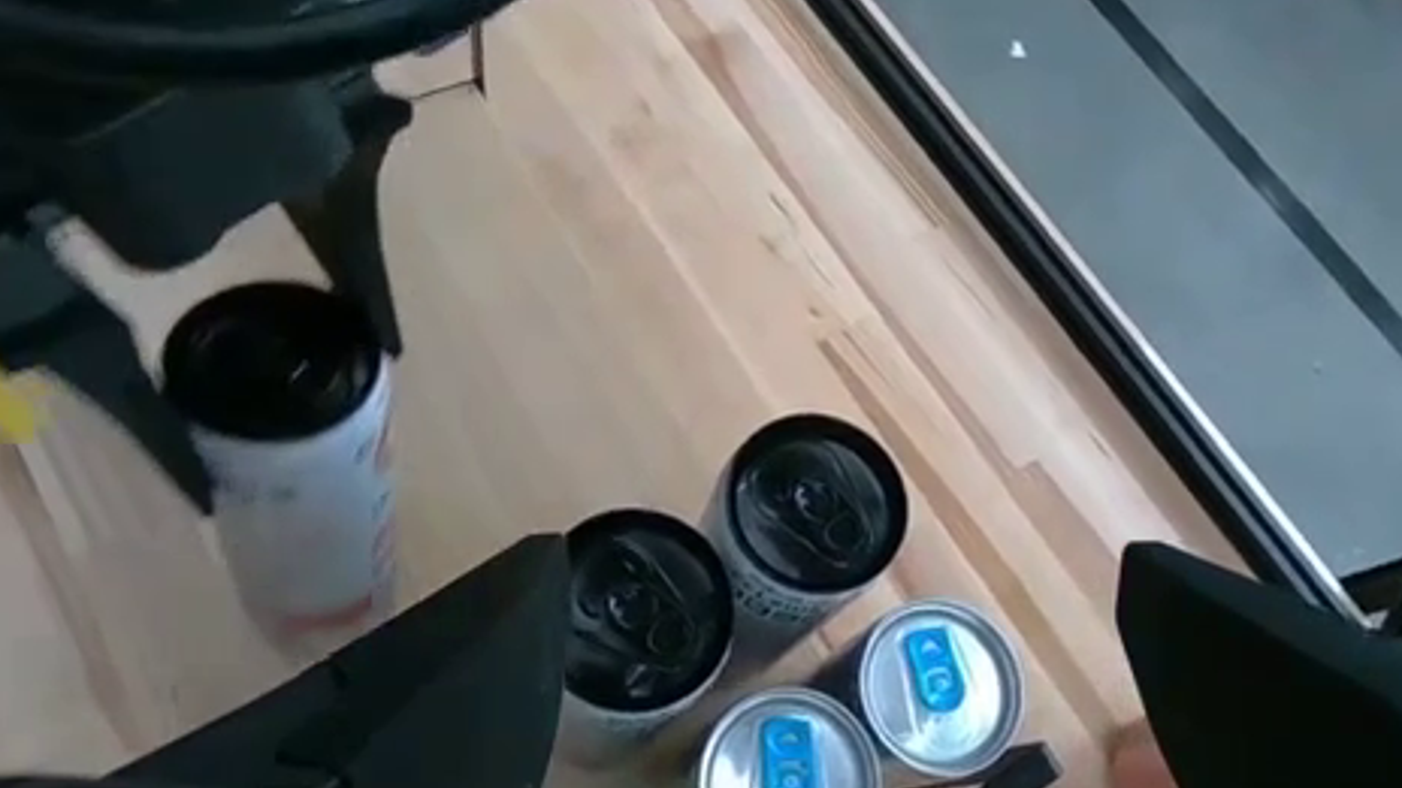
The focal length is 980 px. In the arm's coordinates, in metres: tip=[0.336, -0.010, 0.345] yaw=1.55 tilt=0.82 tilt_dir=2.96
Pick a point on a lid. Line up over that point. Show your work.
Lid: pixel (790, 765)
Spot straight below the gripper: (703, 749)
Offset right in the picture: about 0.025 m
Offset up in the picture: about -0.003 m
Picture right, in the arm's axes = (cos(yaw), sin(yaw)) = (cos(1.55), sin(1.55)) = (0.021, 1.000)
Picture up, in the arm's axes = (-sin(yaw), cos(yaw)) = (-1.000, 0.021)
Move = offset right * picture right + offset up * picture up = 0.025 * (0.021, 1.000) + (-0.003) * (-1.000, 0.021) = (0.004, 0.025) m
Goal = tip + move = (0.336, -0.010) + (0.004, 0.025) = (0.340, 0.015) m
Distance to move = sqrt(0.004^2 + 0.025^2) = 0.025 m
Lined up already (within 0.02 m)? 0.025 >= 0.02, so no
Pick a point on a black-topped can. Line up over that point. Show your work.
Black-topped can: pixel (808, 499)
Spot straight below the gripper: (703, 749)
Offset right in the picture: about 0.027 m
Offset up in the picture: about 0.069 m
Picture right, in the arm's axes = (cos(yaw), sin(yaw)) = (cos(1.55), sin(1.55)) = (0.021, 1.000)
Picture up, in the arm's axes = (-sin(yaw), cos(yaw)) = (-1.000, 0.021)
Move = offset right * picture right + offset up * picture up = 0.027 * (0.021, 1.000) + 0.069 * (-1.000, 0.021) = (-0.068, 0.028) m
Goal = tip + move = (0.336, -0.010) + (-0.068, 0.028) = (0.268, 0.018) m
Distance to move = sqrt((-0.068)^2 + 0.028^2) = 0.074 m
Lined up already (within 0.02 m)? 0.074 >= 0.02, so no
